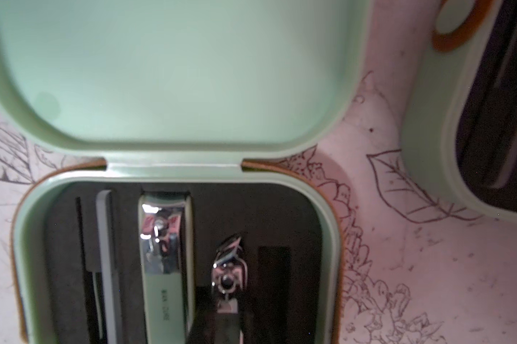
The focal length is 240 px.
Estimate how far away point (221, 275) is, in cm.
8.6
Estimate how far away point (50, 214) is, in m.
0.09
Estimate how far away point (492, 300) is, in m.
0.10
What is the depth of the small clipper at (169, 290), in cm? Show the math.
Actual size ~ 1.8 cm
Edges: (144, 292), (193, 290)
Size in the image = sqrt((193 - 144)**2 + (292 - 290)**2) = 49 px
Distance from the camera = focal length * actual size / size in the image = 240 * 1.8 / 49 = 8.8 cm
